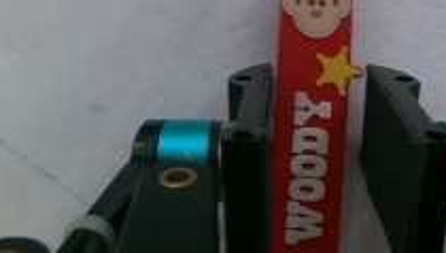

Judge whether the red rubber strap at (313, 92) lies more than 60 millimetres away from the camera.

yes

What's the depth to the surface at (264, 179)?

about 72 millimetres

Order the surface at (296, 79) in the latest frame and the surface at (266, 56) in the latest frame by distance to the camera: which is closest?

the surface at (296, 79) in the latest frame

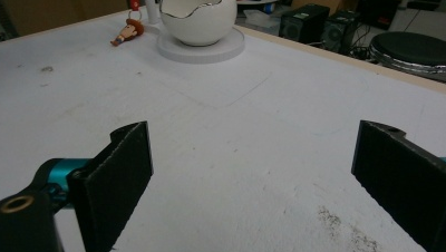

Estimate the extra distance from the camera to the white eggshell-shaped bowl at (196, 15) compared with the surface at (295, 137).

about 97 millimetres

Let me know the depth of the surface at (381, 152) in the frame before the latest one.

about 81 millimetres

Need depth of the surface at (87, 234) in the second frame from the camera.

about 62 millimetres

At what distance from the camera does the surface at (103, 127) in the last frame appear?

about 283 millimetres

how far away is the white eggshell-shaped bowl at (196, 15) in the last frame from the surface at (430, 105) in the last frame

about 350 millimetres

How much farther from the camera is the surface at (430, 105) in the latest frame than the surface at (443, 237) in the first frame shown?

249 millimetres

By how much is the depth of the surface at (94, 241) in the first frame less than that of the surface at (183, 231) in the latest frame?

124 millimetres

